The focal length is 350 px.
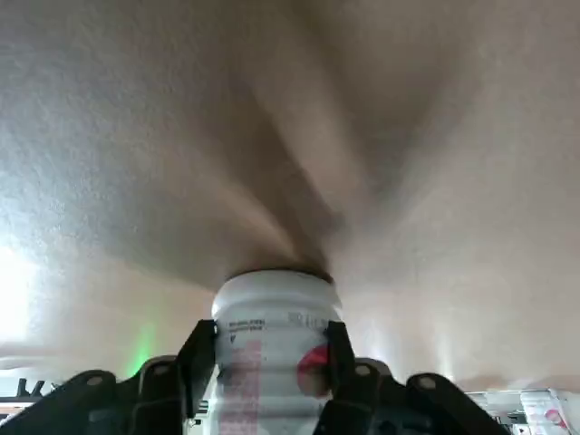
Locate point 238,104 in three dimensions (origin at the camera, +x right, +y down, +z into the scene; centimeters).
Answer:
(-1.2, -2.6, 7.7)

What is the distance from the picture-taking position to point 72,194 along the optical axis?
107 mm

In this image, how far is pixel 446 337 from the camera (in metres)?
0.27

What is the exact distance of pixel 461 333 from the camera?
0.26m

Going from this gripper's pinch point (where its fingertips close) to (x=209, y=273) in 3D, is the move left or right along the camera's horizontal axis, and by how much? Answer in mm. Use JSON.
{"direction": "left", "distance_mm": 29}

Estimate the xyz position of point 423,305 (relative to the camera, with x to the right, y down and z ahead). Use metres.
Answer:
(0.075, 0.047, 0.198)

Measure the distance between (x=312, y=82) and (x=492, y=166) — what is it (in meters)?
0.06

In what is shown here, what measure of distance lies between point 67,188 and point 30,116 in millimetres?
29

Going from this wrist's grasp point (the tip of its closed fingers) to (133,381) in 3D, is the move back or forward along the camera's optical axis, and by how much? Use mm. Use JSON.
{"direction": "back", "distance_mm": 47}

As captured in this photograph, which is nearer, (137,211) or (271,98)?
(271,98)

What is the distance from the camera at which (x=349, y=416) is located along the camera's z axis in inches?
3.09

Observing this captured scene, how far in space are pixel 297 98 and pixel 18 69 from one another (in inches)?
2.19

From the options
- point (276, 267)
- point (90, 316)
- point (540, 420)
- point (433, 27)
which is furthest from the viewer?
point (540, 420)

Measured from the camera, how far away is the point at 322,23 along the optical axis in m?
0.06

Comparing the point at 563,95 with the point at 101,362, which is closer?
the point at 563,95

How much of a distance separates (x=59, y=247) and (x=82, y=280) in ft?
0.12

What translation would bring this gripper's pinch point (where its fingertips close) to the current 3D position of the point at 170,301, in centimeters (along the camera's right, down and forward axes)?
(-6.0, -0.6, 4.2)

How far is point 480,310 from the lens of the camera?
20.6 cm

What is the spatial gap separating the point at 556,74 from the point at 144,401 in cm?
11.6

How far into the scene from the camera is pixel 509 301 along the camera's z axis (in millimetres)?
190

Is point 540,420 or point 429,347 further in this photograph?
point 540,420

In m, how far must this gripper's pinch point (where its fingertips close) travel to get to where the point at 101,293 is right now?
0.10

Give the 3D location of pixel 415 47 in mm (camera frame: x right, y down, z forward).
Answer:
(23, -32, 64)

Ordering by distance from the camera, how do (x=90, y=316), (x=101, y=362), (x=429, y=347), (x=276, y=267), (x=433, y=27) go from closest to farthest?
1. (x=433, y=27)
2. (x=276, y=267)
3. (x=90, y=316)
4. (x=429, y=347)
5. (x=101, y=362)

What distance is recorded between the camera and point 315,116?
7.9cm

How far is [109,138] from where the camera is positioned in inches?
3.39

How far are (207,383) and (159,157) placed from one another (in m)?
0.09
